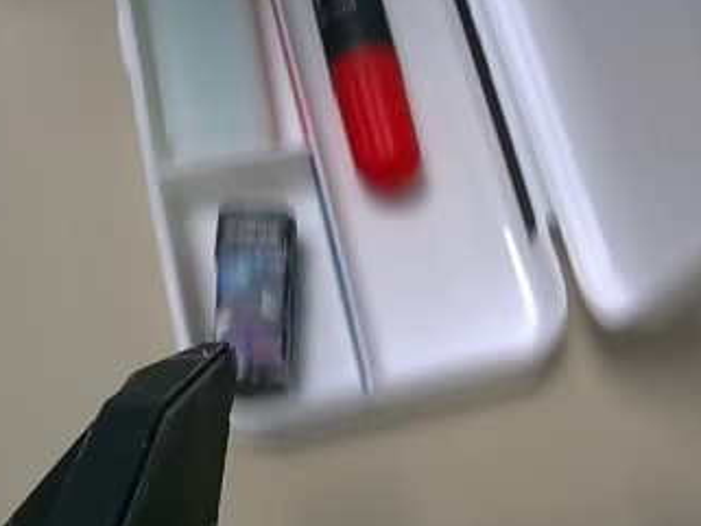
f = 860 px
the block near <256, 291> len:
0.041 m
the block near <256, 291> real width:
0.017 m
estimated depth of the block near <256, 291>:
0.184 m
